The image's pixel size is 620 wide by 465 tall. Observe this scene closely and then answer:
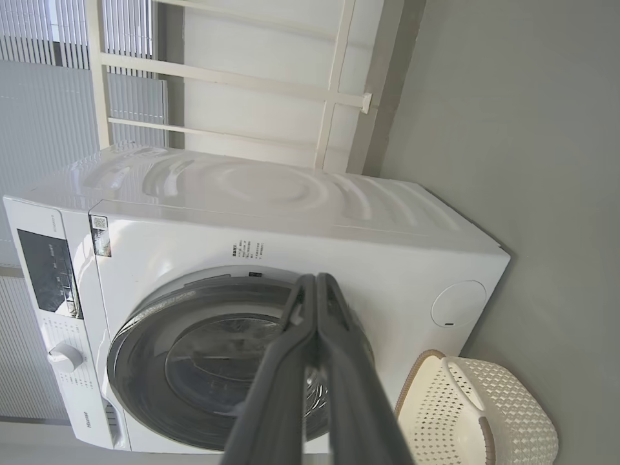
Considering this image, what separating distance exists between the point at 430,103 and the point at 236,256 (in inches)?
26.66

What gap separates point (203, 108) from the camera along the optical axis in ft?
3.242

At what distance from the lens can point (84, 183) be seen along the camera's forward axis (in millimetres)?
488

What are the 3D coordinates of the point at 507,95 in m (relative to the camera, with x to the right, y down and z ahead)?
(0.357, -0.249, 0.565)

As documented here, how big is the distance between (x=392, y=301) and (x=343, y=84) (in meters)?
0.777

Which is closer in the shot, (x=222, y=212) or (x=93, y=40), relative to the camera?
(x=222, y=212)

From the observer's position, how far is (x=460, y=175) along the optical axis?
0.685m

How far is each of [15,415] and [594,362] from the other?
2.187 meters

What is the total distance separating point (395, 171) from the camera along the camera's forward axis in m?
1.001

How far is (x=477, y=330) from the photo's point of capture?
59.4 centimetres

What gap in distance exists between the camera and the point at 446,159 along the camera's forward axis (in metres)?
0.739

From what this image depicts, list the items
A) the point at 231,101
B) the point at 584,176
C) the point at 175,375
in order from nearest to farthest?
the point at 584,176
the point at 175,375
the point at 231,101

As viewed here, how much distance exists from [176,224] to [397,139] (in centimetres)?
79.4

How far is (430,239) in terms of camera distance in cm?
50.3

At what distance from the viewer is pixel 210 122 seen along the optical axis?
1.006m

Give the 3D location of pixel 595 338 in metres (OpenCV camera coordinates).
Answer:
(0.356, 0.132, 0.387)

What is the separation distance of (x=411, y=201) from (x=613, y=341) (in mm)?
374

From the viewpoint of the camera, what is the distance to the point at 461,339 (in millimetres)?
590

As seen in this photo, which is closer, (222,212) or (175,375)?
(222,212)

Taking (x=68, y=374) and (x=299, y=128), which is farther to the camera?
(x=299, y=128)

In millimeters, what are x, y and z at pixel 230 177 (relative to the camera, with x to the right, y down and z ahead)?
(-149, -103, 593)

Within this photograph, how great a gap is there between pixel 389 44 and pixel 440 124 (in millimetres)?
317

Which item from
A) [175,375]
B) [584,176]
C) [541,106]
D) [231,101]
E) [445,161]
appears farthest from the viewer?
[231,101]
